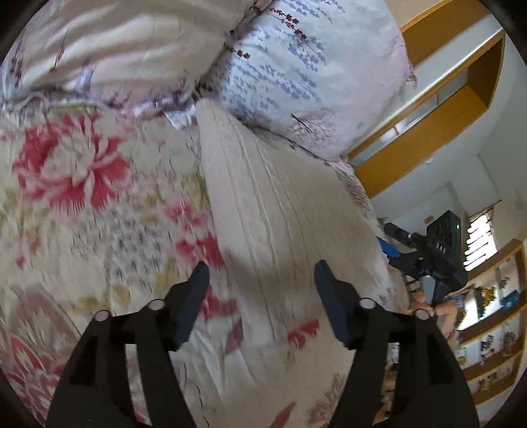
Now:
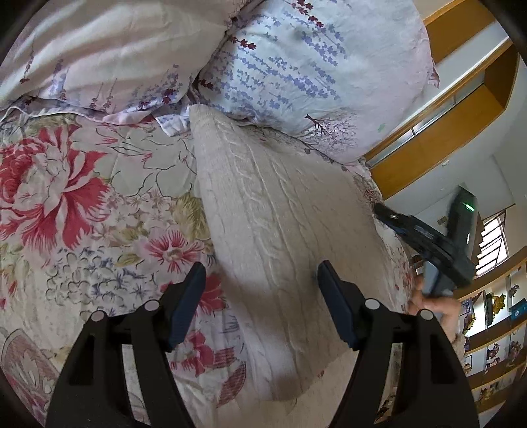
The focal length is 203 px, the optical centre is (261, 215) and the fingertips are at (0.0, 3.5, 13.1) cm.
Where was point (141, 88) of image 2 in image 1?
[156, 87]
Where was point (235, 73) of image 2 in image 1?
[231, 78]
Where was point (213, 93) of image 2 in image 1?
[212, 95]
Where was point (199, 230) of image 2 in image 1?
[206, 203]
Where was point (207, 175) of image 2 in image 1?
[209, 164]
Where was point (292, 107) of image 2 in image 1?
[279, 108]
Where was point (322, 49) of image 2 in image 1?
[305, 58]
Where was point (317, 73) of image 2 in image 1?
[301, 79]
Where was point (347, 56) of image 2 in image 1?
[326, 63]
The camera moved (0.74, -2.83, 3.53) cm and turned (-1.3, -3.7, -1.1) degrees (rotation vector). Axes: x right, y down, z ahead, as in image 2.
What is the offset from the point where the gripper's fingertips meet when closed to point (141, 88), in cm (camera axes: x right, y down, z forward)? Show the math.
Same point in image 1: (156, 87)
Lens distortion: too large to triangulate
Depth ≈ 12.7 cm
Right of the camera ≈ -10.5 cm
Down from the camera ≈ -11.0 cm
Offset = (right, down, depth) - fingertips = (-10.5, -11.0, 12.7) - (0.0, 3.5, 13.1) = (-10.5, -14.5, -0.4) cm
Between the fingers? no
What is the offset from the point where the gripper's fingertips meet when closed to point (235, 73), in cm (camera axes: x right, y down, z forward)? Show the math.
Same point in image 1: (231, 78)
Lens distortion: too large to triangulate
Depth ≈ 18.5 cm
Right of the camera ≈ -3.0 cm
Down from the camera ≈ -15.9 cm
Offset = (right, down, depth) - fingertips = (-3.0, -15.9, 18.5) - (0.0, 3.5, 13.1) = (-3.0, -19.4, 5.4) cm
Between the fingers? no
